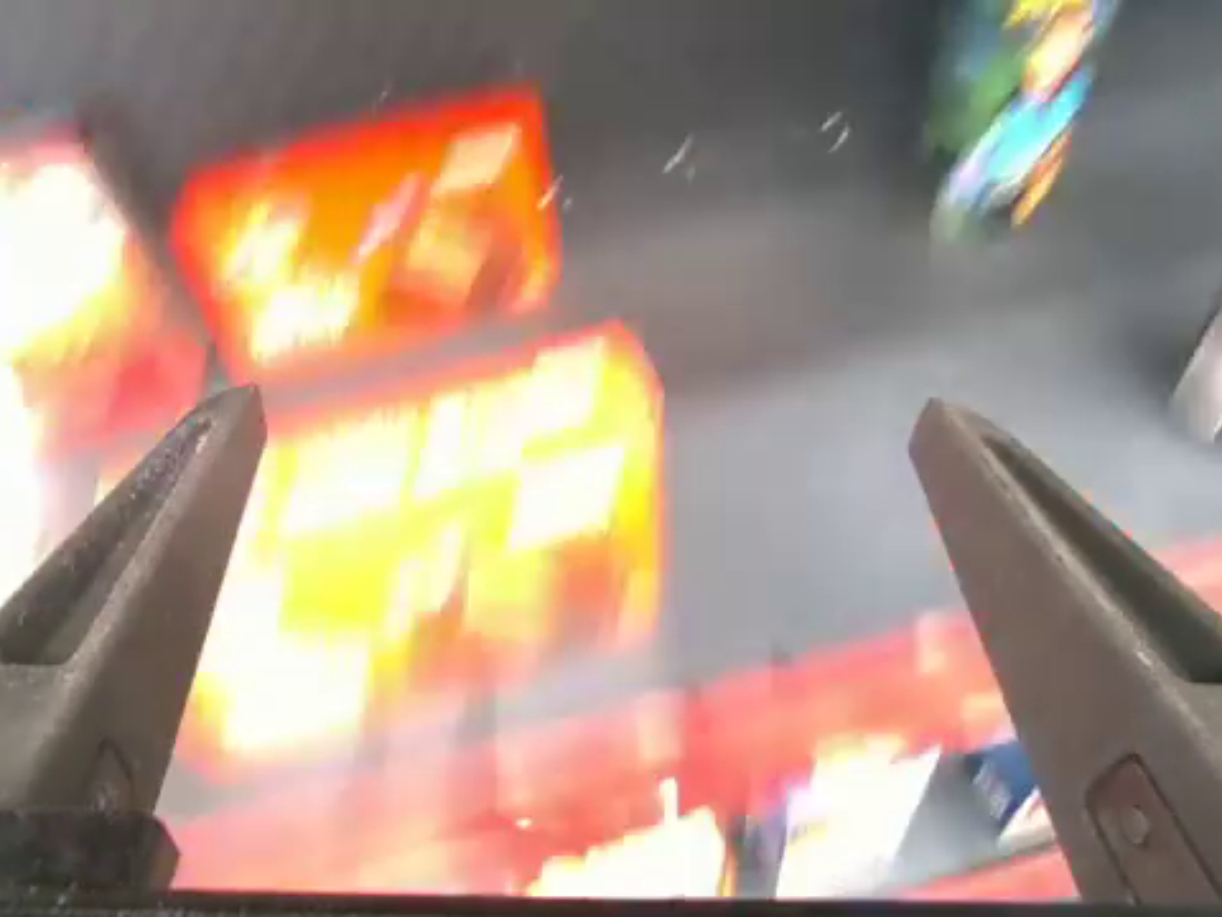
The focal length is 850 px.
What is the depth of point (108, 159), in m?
0.38
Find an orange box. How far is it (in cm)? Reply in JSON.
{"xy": [365, 238], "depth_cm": 40.5}
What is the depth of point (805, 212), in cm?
46.9
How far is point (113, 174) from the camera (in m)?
0.38
